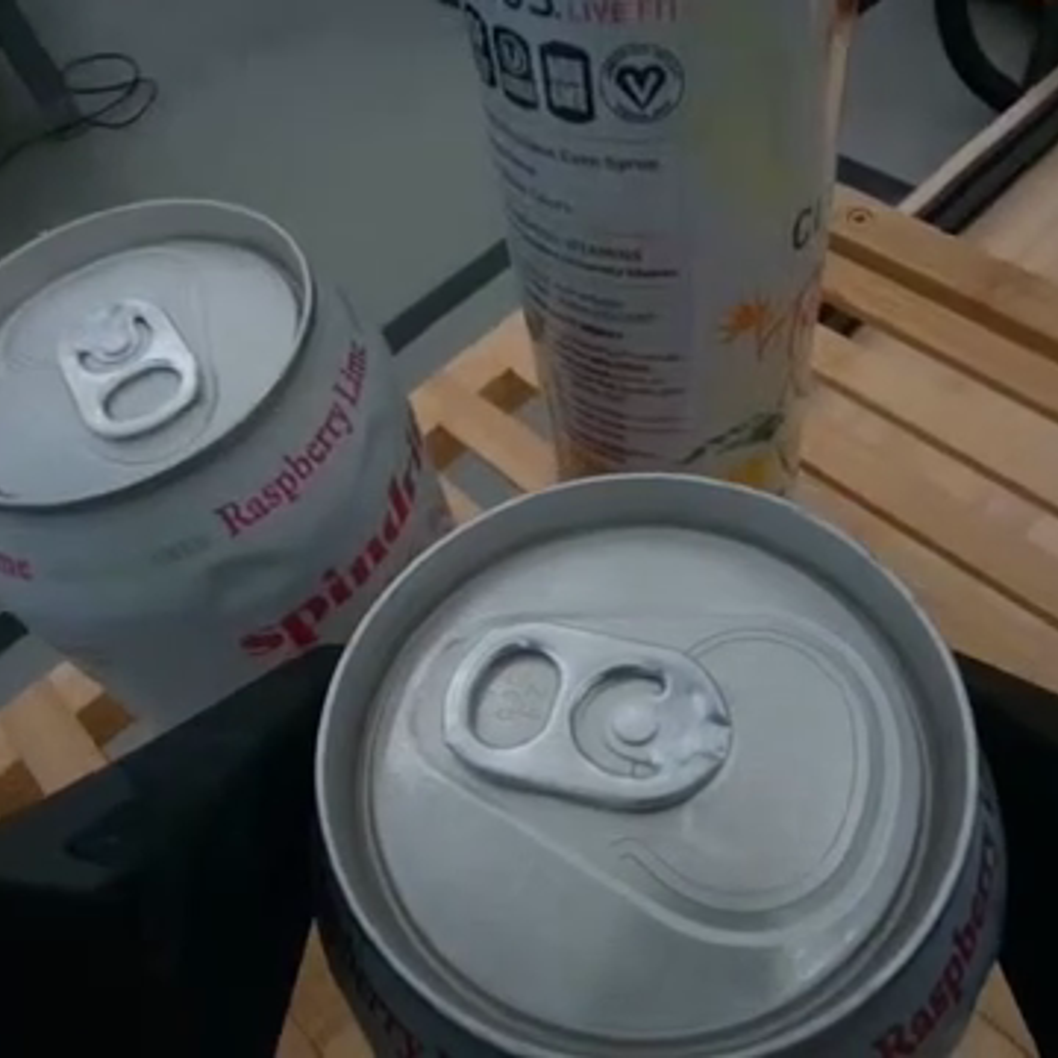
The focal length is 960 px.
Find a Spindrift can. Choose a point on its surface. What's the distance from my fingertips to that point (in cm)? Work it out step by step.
Where the fingertips would meet: pixel (658, 704), depth ≈ 11.0 cm
Spindrift can: pixel (659, 803), depth ≈ 7.8 cm
Forward = object depth − fingertip depth = 7.8 − 11.0 = -3.2 cm
Right of the fingertips ≈ -0.3 cm
Down from the fingertips ≈ 0.3 cm
Distance = √(forward² + right² + down²) = √((-3.2)² + (-0.3)² + 0.3²) = 3.2 cm
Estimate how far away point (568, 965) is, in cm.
7.3
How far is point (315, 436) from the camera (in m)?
0.119
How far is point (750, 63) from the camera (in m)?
0.121
